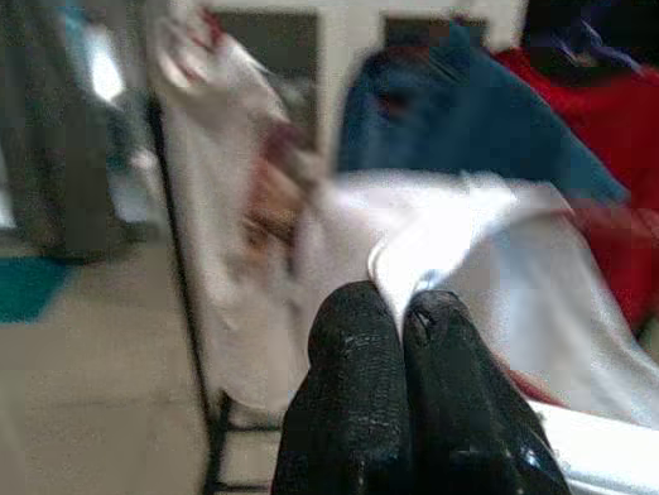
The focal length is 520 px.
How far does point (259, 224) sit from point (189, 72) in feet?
0.662

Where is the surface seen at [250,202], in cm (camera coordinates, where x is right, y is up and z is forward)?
(-9.7, 5.5, 64.8)

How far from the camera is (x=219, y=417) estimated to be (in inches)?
41.88

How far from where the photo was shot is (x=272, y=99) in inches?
22.18

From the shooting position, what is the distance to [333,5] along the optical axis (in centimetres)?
100.9

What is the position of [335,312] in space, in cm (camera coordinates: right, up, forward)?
(0.1, -1.0, 7.7)

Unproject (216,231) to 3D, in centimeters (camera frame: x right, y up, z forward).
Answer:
(-15.8, 2.2, 73.4)

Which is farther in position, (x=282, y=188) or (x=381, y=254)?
(x=282, y=188)

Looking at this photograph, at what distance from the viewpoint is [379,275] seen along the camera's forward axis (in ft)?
0.301

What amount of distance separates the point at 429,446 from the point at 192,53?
66.1cm

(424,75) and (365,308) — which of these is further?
(424,75)

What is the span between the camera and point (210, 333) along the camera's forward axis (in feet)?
2.758

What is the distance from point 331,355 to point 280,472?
1.6 centimetres

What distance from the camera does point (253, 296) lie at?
2.437 feet

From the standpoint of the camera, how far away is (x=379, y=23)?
1024mm

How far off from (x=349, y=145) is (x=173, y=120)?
23.6 centimetres

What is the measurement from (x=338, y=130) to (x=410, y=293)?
68.8cm

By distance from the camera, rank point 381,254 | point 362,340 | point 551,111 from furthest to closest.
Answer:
point 551,111
point 381,254
point 362,340

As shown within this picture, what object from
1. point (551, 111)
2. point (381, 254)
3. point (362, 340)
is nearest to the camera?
point (362, 340)

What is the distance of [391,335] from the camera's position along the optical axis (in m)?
0.073

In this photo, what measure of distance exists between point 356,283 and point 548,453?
0.040 meters

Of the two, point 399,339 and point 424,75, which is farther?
point 424,75

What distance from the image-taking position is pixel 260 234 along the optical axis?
25.89 inches
